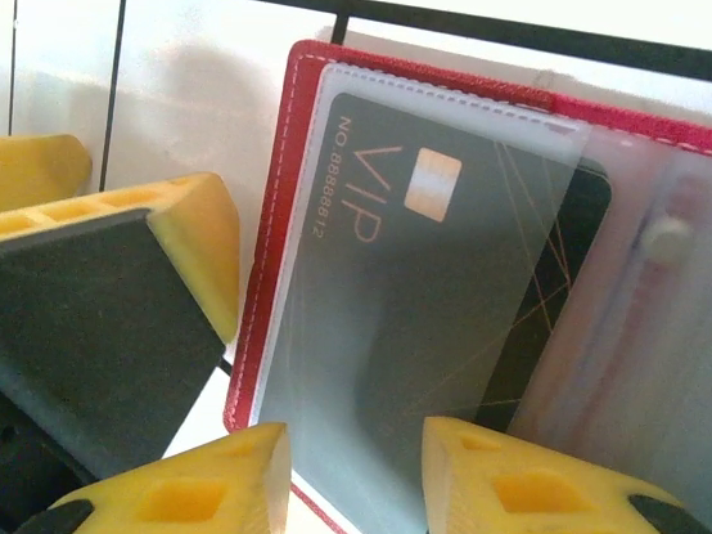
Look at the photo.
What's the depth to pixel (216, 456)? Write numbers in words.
eight centimetres
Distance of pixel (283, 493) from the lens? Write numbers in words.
nine centimetres
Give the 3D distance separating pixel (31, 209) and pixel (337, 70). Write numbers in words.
seven centimetres
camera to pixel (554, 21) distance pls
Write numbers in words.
eight centimetres
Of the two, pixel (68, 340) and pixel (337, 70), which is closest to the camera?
pixel (68, 340)
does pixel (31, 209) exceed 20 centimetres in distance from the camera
no
